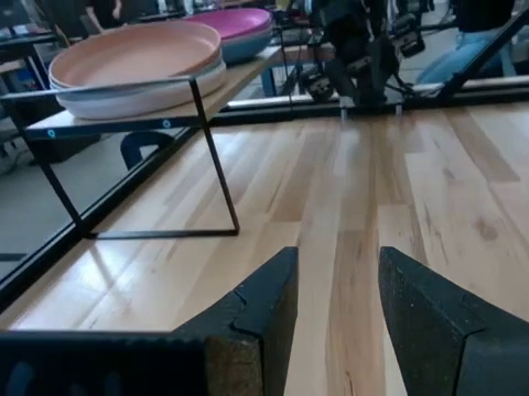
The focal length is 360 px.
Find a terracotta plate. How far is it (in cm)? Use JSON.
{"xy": [152, 51], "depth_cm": 43.8}
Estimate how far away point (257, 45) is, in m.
0.55
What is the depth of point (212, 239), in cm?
41.3
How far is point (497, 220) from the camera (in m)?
0.37
